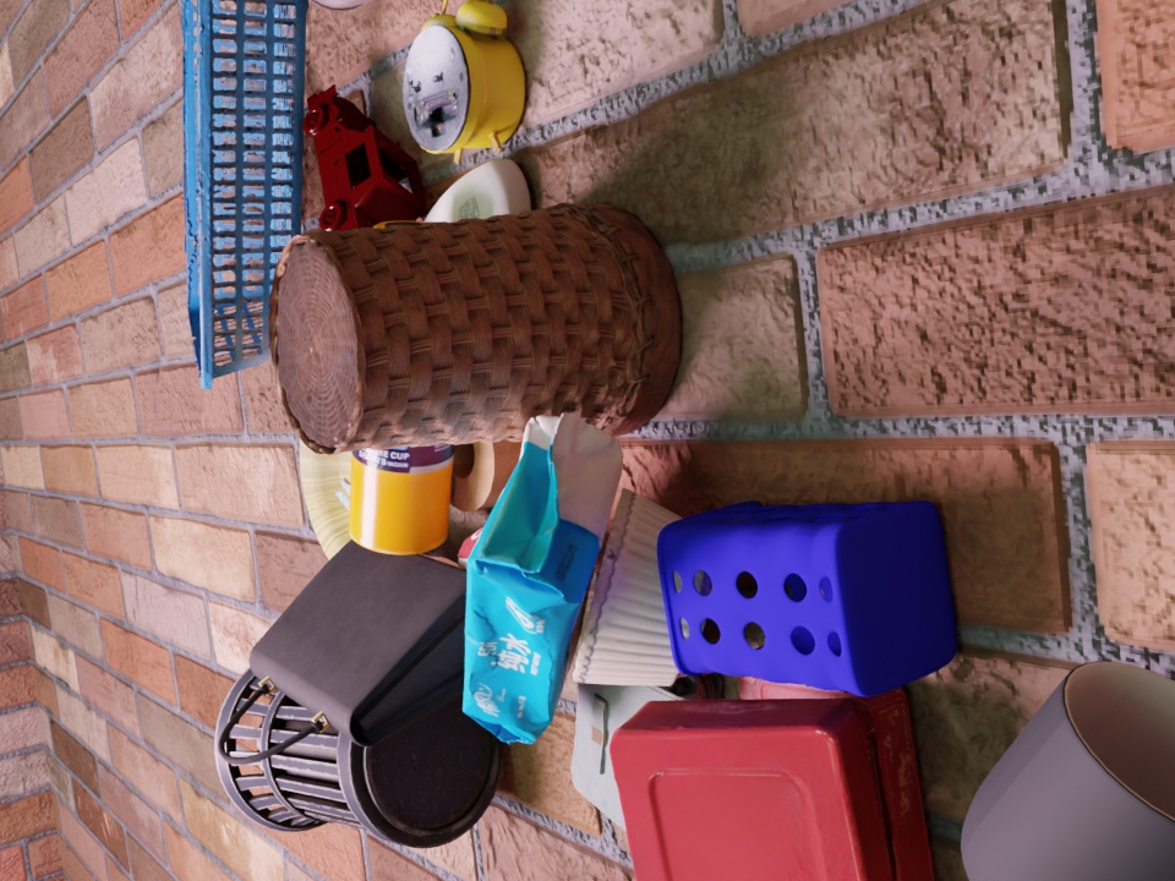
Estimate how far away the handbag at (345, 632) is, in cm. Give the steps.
Edges: (249, 655), (464, 655)
Real size ≈ 15.6 cm
Size in pixels = 464 − 249 = 215 px
Focal length ≈ 1120 px
Distance = focal length × real size / size in pixels = 1120 × 15.6 / 215 = 81.3 cm
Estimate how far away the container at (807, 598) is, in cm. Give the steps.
Edges: (663, 600), (954, 598)
Real size ≈ 14.5 cm
Size in pixels = √((954 − 663)² + (600 − 598)²) = 291 px
Distance = focal length × real size / size in pixels = 1120 × 14.5 / 291 = 55.8 cm
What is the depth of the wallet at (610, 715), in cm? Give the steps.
Edges: (623, 685), (623, 830)
Real size ≈ 9.3 cm
Size in pixels = 830 − 685 = 145 px
Distance = focal length × real size / size in pixels = 1120 × 9.3 / 145 = 71.8 cm
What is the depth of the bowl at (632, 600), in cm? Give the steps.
Edges: (631, 490), (625, 686)
Real size ≈ 11.3 cm
Size in pixels = √((631 − 625)² + (686 − 490)²) = 196 px
Distance = focal length × real size / size in pixels = 1120 × 11.3 / 196 = 64.6 cm
